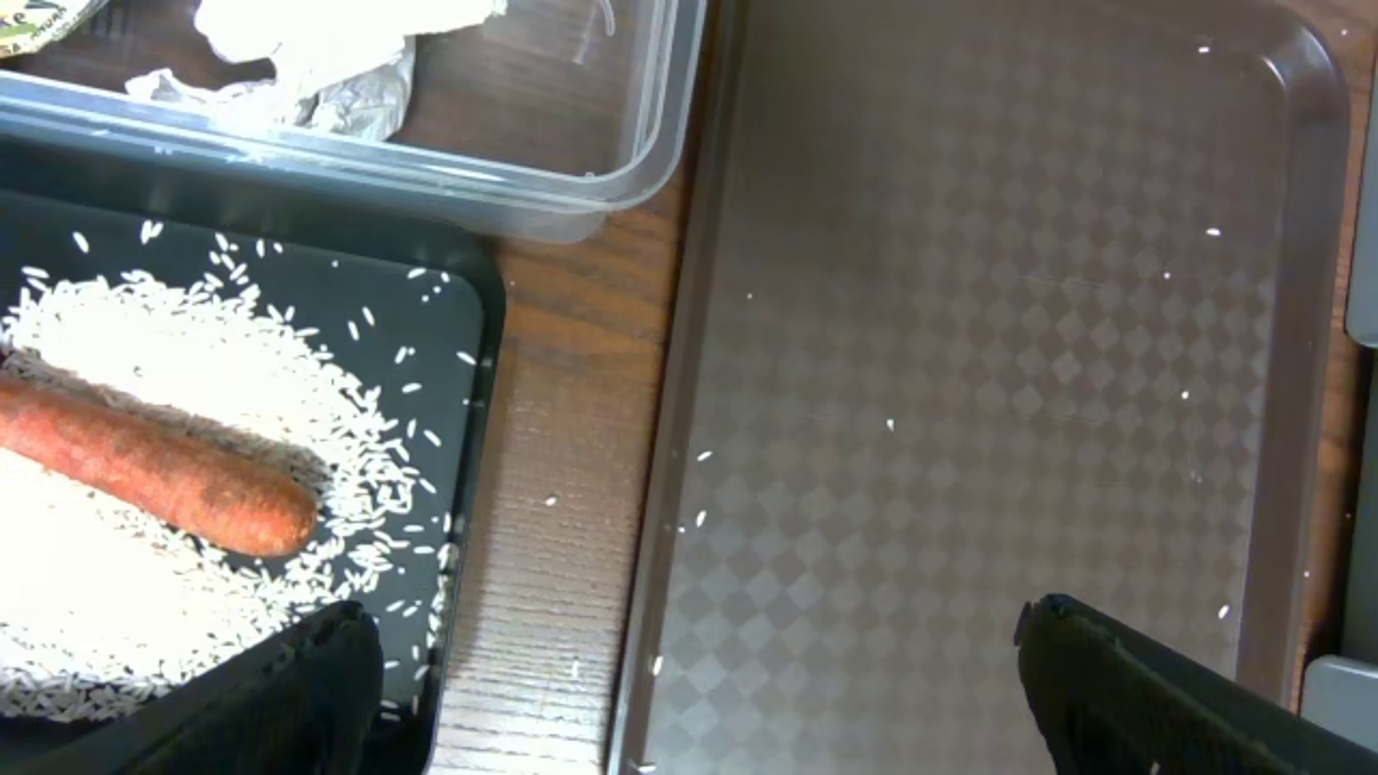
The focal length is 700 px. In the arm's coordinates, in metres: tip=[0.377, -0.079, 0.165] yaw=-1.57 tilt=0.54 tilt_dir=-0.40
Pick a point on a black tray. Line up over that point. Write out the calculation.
Black tray: at (82, 192)
Spot straight below the gripper: (586, 493)
Offset right in the picture: about -0.166 m
Offset up in the picture: about 0.099 m
Picture right, in the arm's axes = (cos(yaw), sin(yaw)) = (cos(-1.57), sin(-1.57)) = (0.001, -1.000)
Picture up, in the arm's axes = (-sin(yaw), cos(yaw)) = (1.000, 0.001)
Move = offset right * picture right + offset up * picture up = -0.166 * (0.001, -1.000) + 0.099 * (1.000, 0.001) = (0.099, 0.166) m
Goal = tip + move = (0.377, -0.079) + (0.099, 0.166) = (0.476, 0.087) m
Distance to move = sqrt(0.099^2 + 0.166^2) = 0.193 m
Lined up before moving (within 0.02 m)? 0.193 >= 0.02, so no
